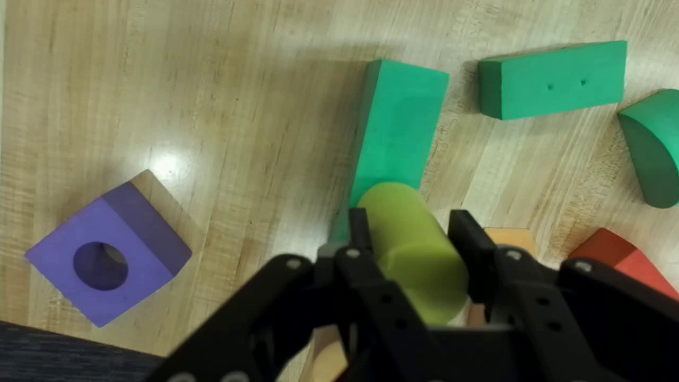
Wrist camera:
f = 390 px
Operator: Suppose someone exchanges the positions of the purple block at (104, 287) and the short green block at (404, 88); where would the short green block at (404, 88) sit relative to the purple block at (104, 287) in the photo, left or right?
[A] right [B] left
Robot: [B] left
Operator: With one ping from a sonar on the camera, would it pick up the echo off the yellow cylinder at (418, 259) before the one off the purple block at (104, 287)?
[A] yes [B] no
Robot: [A] yes
Operator: Treating the picture as a map oriented with south at the top, which is further south: the purple block at (104, 287) or the short green block at (404, 88)?
[A] the purple block [B] the short green block
Robot: [B] the short green block
Operator: To put a marker next to the short green block at (404, 88) on the side nearest the purple block at (104, 287), should it go on the left or right of the short green block at (404, 88) in the photo?
[A] left [B] right
Robot: [A] left
Operator: From the camera's view, the space between the small green block at (564, 80) and the yellow cylinder at (418, 259) lies on which side of the yellow cylinder at (418, 259), right or left?
[A] left [B] right
Robot: [B] right
